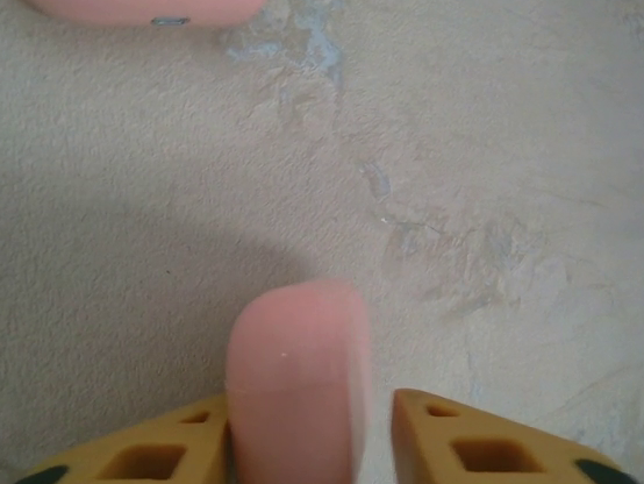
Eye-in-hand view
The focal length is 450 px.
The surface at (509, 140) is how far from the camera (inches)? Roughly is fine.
Approximately 8 inches.
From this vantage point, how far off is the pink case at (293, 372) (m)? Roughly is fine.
I'd estimate 0.07 metres.
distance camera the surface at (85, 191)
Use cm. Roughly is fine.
The camera is 10 centimetres from the surface at (85, 191).
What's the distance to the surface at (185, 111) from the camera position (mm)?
Roughly 113 millimetres.
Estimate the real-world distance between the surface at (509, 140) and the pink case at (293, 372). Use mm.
roughly 172 millimetres
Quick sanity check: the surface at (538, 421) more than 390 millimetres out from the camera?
Nope
